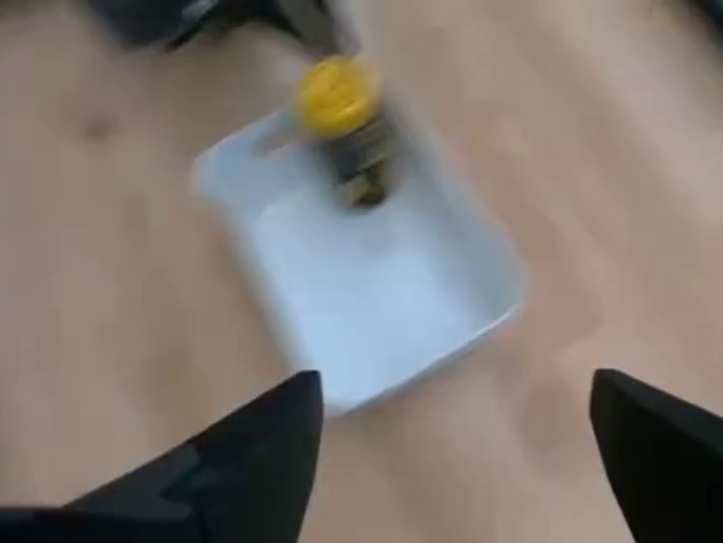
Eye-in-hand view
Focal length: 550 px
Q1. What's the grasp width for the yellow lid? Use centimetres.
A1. around 4.6 cm

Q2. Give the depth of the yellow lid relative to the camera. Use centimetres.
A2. around 31.8 cm

